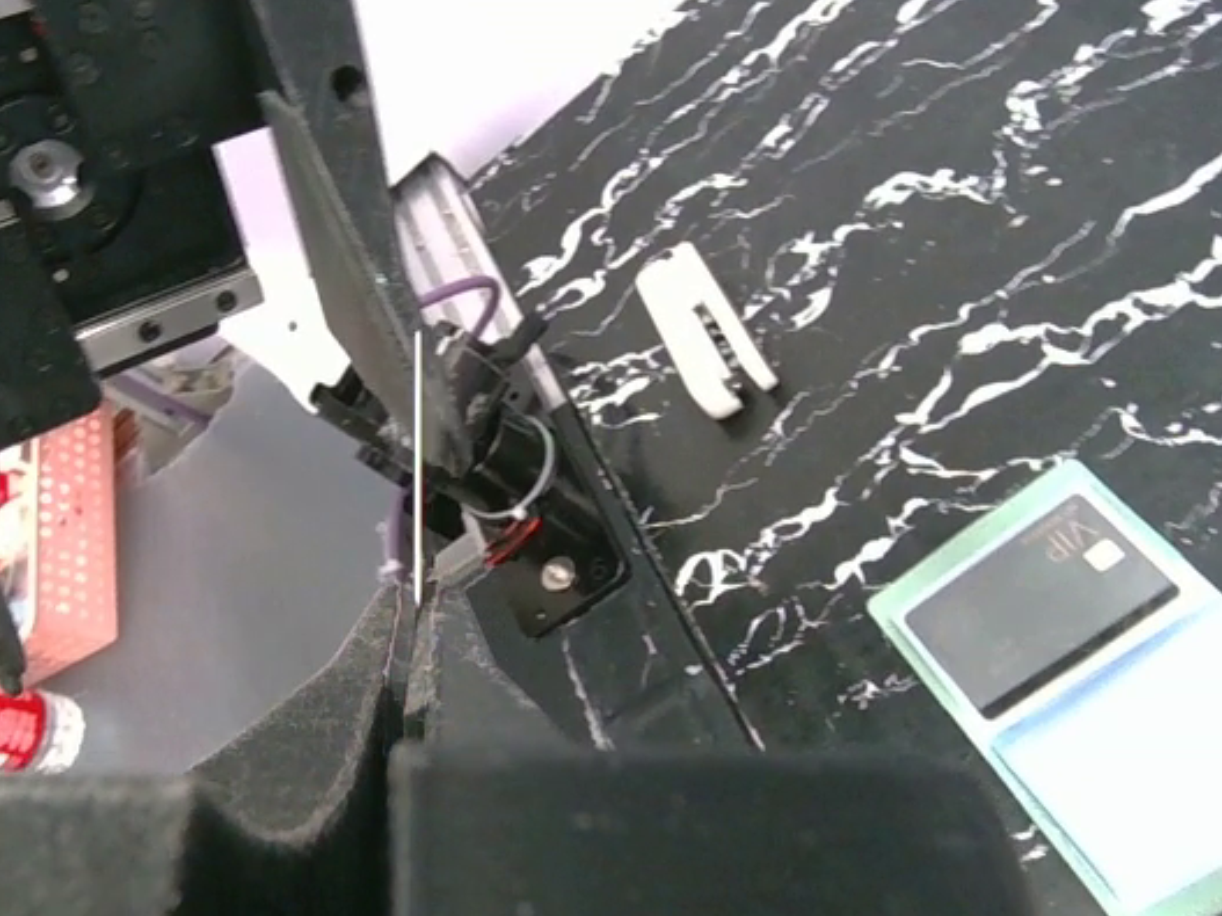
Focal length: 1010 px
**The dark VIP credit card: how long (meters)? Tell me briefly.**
around 0.084 m

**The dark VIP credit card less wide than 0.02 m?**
No.

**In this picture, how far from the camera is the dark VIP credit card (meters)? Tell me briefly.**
I'd estimate 0.397 m.

